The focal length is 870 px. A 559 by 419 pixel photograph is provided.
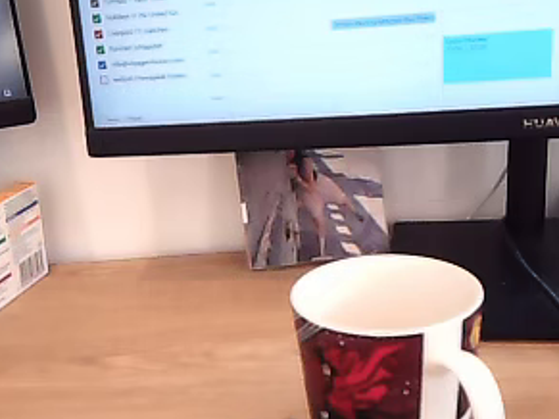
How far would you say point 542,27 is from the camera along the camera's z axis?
19.44 inches

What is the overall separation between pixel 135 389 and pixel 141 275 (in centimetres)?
17.4

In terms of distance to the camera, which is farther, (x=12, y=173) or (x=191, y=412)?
(x=12, y=173)

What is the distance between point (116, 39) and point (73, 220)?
0.206 m

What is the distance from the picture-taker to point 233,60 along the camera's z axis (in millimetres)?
517

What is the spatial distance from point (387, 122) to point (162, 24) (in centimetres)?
14.5

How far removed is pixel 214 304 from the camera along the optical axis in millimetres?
587

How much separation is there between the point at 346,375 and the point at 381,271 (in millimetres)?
83

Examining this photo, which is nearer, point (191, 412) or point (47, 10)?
point (191, 412)

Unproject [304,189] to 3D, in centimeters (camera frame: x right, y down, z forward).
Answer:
(1.8, -1.4, 62.3)

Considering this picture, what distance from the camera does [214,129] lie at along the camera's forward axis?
532 mm

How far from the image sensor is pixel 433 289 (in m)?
0.413

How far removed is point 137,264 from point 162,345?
6.03 inches

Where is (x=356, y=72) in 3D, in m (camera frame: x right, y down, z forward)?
(0.044, -0.080, 0.512)

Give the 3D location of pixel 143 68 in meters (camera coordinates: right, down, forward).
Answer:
(-0.082, -0.085, 0.524)

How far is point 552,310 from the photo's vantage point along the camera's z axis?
1.678ft

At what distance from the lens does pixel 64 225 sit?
2.244 feet

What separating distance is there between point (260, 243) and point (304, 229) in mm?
34

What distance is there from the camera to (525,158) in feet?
1.976

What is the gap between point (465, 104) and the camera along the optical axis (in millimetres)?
512
